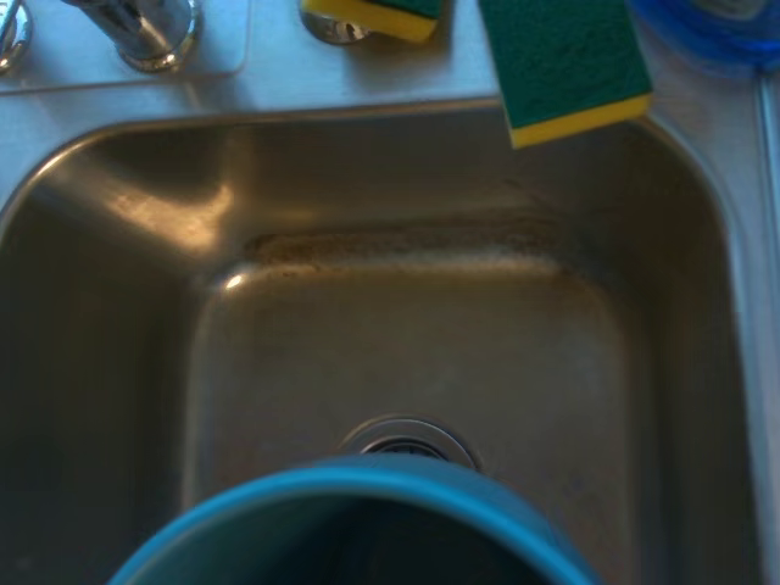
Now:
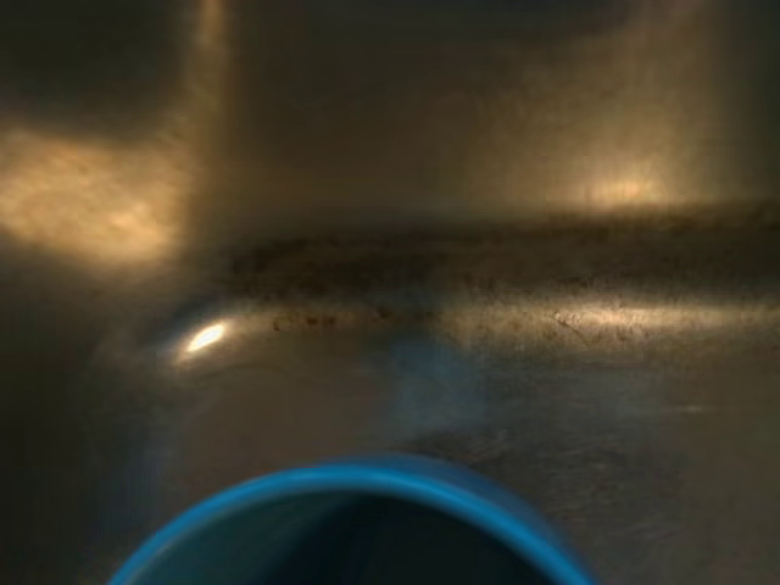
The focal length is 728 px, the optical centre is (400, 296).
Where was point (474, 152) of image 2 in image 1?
[345, 204]
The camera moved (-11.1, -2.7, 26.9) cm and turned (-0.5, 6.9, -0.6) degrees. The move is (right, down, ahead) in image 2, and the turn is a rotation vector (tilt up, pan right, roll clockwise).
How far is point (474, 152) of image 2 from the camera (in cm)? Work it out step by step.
In image 1: (345, 204)
Lens distortion: small
Corrected for the turn = (345, 204) rotated by (0.5, -6.9, 0.6) degrees = (256, 195)
Disparity in x = 256 - 474 = -218 px
Pixels from centre = 256 - 400 = -144 px
Depth = (focal length × move right - pixels from centre × move ahead) / disparity = (728 × (-11.1) - (-144) × 26.9) / (-218) = (-8080.8 - (-3873.6)) / (-218) = -4207.2 / (-218) = 19.3 cm
